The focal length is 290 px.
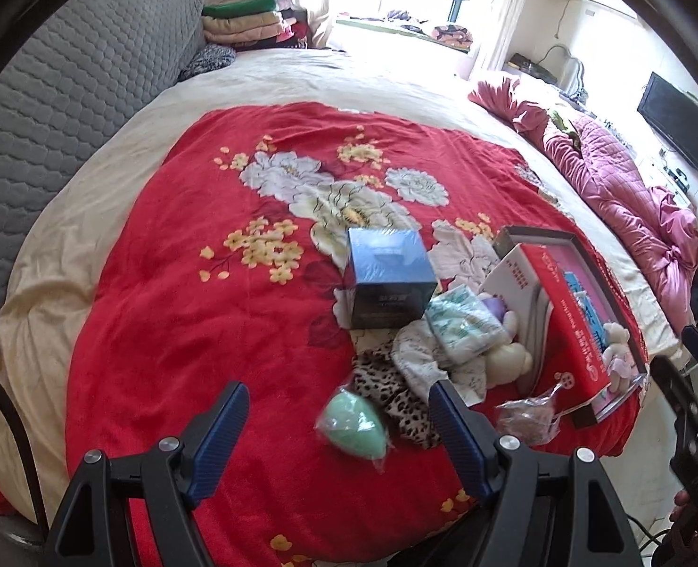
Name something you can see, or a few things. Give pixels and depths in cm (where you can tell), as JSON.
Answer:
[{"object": "bed sheet", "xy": [297, 77], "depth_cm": 82.0}, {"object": "box", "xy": [388, 276], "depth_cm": 25.0}, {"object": "headboard", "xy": [71, 105]}, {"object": "cloth", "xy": [394, 393], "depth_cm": 21.5}, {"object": "red blanket", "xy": [165, 308], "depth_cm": 24.2}]

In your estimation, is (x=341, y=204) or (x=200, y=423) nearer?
(x=200, y=423)

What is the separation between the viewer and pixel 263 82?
0.74 metres

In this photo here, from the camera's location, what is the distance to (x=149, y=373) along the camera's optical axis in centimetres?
20.7

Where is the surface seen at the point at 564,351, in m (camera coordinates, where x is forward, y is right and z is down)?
(0.211, 0.203, 0.059)

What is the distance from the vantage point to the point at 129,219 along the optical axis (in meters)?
0.29

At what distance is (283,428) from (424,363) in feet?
0.42

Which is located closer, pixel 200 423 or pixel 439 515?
pixel 200 423

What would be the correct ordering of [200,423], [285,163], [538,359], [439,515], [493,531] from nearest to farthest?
1. [493,531]
2. [200,423]
3. [439,515]
4. [538,359]
5. [285,163]

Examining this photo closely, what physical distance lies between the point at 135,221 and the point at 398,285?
334 millimetres

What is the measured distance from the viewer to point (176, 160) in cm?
39.1

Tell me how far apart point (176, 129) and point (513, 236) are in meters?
0.69

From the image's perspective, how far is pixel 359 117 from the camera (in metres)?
0.56

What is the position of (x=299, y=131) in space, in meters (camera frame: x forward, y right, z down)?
(0.500, -0.094, -0.296)

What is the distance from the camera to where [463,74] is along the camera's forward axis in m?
1.88

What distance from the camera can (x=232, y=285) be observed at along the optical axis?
279 mm

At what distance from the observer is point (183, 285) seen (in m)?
0.26

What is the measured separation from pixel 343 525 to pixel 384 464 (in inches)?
2.53
